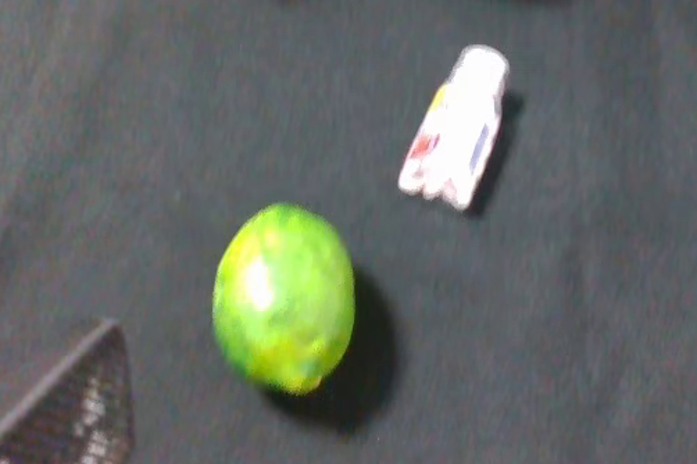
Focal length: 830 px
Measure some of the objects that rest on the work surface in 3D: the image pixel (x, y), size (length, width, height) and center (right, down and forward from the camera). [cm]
1. small white bottle: [447, 159]; [8.7, 4.1, 3.3]; [6.4, -5.6, 44.4] cm

